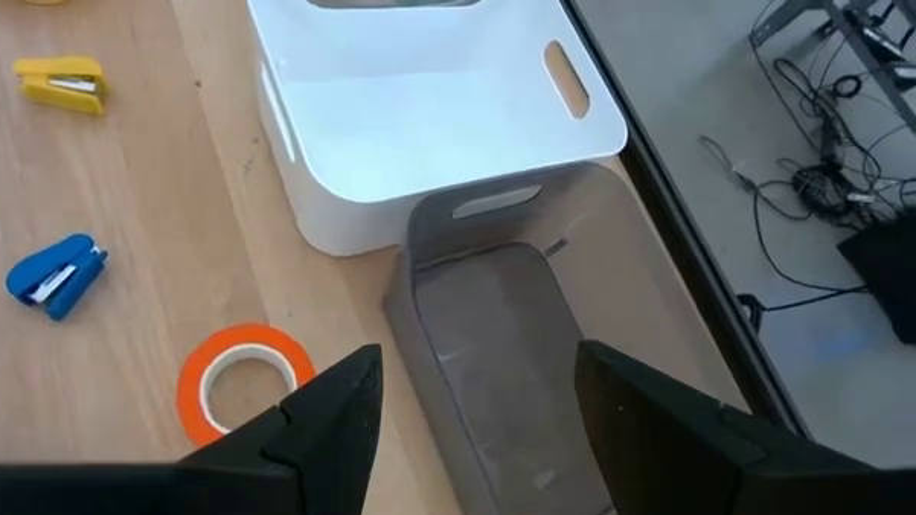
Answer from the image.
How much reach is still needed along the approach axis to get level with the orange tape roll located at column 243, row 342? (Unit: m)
approx. 0.112 m

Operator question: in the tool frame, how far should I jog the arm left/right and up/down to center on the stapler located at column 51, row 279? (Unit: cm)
18.5 cm to the left / 2.4 cm down

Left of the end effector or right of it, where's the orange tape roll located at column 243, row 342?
left

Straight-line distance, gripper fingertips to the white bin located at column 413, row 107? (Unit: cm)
approx. 27.6 cm

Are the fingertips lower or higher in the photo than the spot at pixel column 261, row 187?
lower

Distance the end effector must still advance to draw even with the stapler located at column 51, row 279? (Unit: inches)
approx. 4.4 in

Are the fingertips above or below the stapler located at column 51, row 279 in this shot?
below

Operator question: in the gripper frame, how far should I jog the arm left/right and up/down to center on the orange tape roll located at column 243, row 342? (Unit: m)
0.099 m to the left / 0.055 m down

